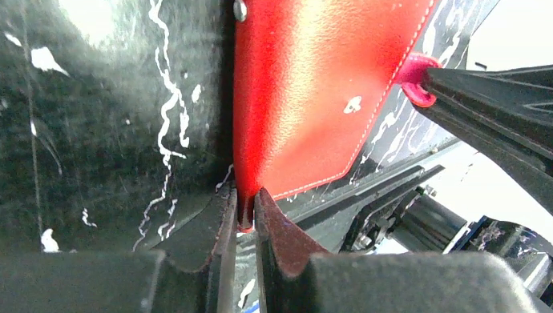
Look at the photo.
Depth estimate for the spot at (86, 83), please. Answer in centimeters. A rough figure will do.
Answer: 8 cm
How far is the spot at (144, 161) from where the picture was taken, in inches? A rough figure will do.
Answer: 4 in
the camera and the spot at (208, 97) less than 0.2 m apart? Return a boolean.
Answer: True
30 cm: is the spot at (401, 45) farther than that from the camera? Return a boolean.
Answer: False
